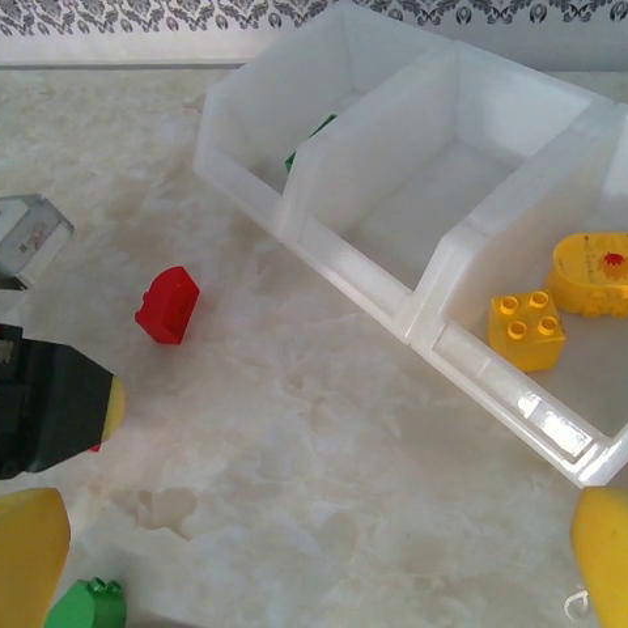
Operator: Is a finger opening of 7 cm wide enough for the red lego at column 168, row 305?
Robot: Yes.
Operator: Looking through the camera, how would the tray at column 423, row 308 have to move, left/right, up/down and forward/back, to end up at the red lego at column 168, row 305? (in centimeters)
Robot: 16.1 cm left; 0.3 cm up; 6.5 cm forward.
